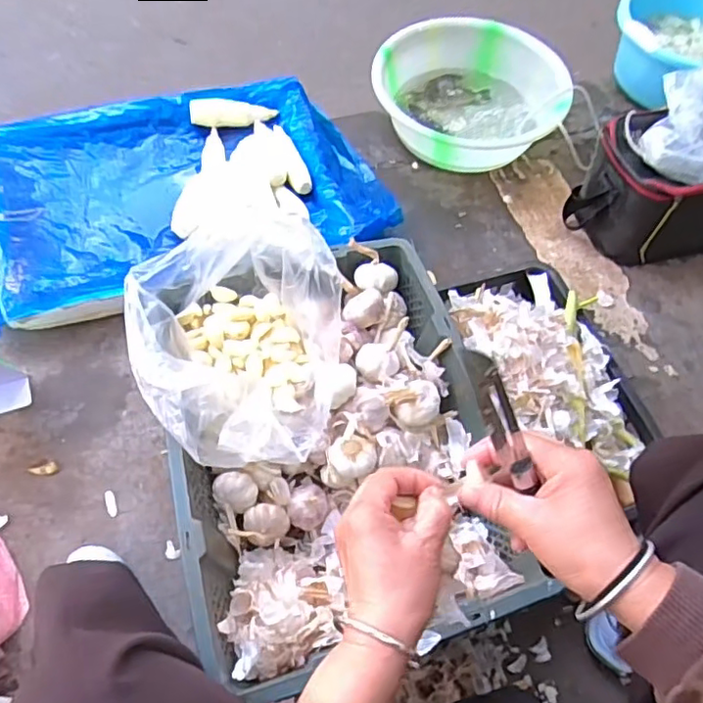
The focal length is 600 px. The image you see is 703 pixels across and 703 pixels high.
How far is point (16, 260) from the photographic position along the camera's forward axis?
39.87 inches

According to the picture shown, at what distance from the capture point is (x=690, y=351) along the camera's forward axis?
41.17 inches

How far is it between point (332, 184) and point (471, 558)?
74.8cm

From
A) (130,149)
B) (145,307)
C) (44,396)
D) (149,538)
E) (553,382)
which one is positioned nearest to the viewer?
(145,307)

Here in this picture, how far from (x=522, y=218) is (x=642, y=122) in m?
0.259

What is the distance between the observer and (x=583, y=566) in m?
0.342

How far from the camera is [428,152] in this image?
123.0 centimetres

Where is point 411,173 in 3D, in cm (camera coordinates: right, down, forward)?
(12.4, -36.5, 123.9)

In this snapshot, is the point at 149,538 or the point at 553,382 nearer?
the point at 553,382

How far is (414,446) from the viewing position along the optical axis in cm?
70.0

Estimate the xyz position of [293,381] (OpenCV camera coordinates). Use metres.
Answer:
(-0.067, 0.034, 0.689)

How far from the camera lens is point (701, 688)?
29.8cm

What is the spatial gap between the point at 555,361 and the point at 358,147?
0.706m

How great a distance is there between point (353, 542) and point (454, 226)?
2.967 feet

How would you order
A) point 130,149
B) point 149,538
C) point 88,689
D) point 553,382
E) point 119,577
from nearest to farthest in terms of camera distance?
point 88,689, point 119,577, point 553,382, point 149,538, point 130,149

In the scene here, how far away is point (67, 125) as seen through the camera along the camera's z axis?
46.29 inches

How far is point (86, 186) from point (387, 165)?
1.929ft

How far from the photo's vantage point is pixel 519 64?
1.302m

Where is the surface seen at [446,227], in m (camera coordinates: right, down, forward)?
(0.185, -0.239, 1.163)

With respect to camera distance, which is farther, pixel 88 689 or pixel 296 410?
pixel 296 410

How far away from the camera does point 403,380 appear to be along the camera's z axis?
2.337 ft

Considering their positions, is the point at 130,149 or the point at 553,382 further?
the point at 130,149

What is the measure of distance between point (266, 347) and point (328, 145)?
0.649 m
